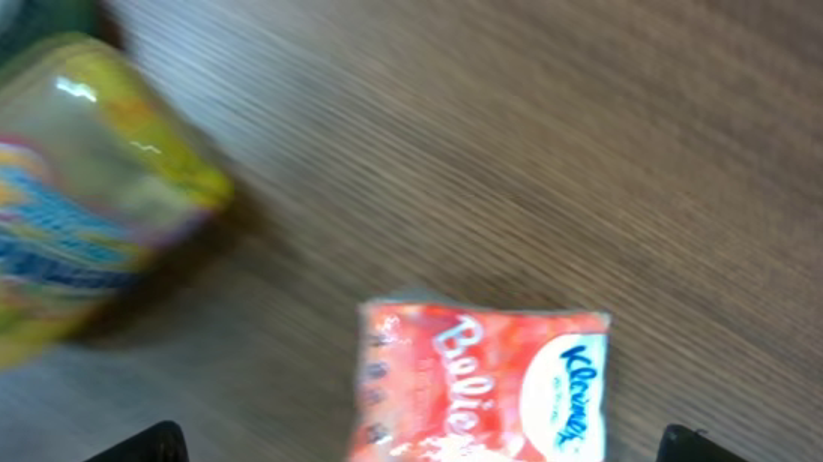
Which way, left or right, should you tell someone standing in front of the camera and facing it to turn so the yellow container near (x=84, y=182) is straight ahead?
right

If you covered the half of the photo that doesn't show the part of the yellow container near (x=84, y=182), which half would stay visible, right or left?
left

